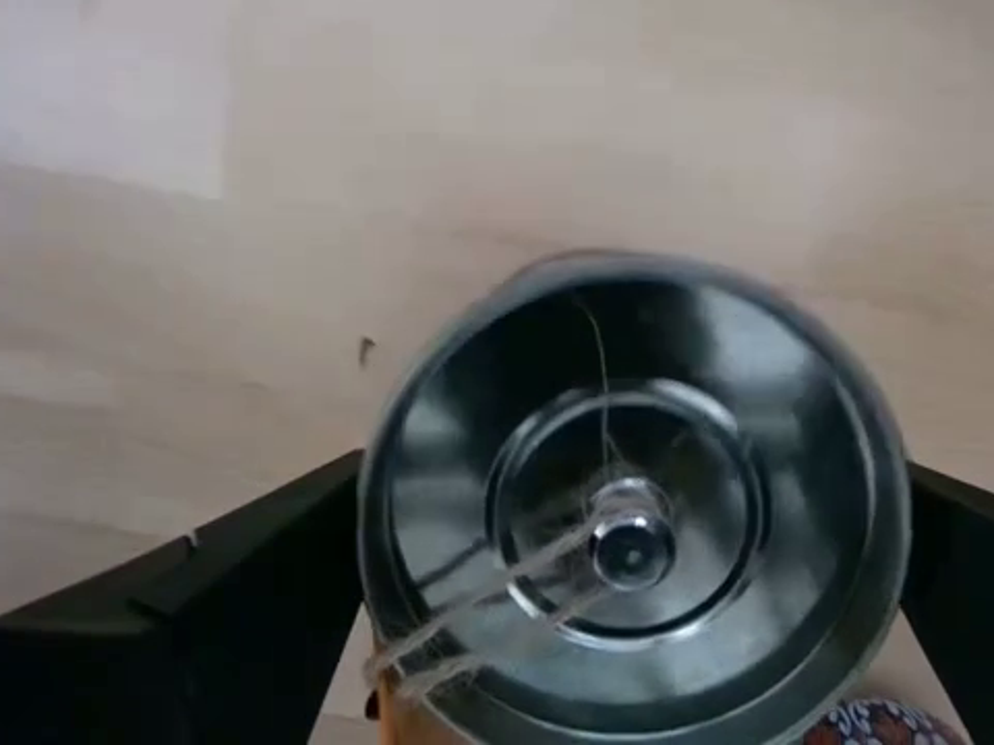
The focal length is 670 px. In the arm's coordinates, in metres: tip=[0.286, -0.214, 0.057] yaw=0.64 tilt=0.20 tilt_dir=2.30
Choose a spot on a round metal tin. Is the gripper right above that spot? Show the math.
Round metal tin: pixel (628, 526)
Going straight down, the gripper lands at: (633, 486)
Gap right in the image ~ -0.003 m
Gap up in the image ~ 0.003 m
Image right, in the arm's axes = (cos(yaw), sin(yaw)) = (cos(0.64), sin(0.64)) = (0.802, 0.597)
Image up, in the arm's axes = (-sin(yaw), cos(yaw)) = (-0.597, 0.802)
Move = gap right * image right + gap up * image up = -0.003 * (0.802, 0.597) + 0.003 * (-0.597, 0.802) = (-0.004, 0.001) m
Goal = tip + move = (0.286, -0.214) + (-0.004, 0.001) = (0.282, -0.213) m
Length of the move = sqrt((-0.004)**2 + 0.001**2) = 0.004 m
Lined up (within 0.02 m)? 0.004 < 0.02, so yes
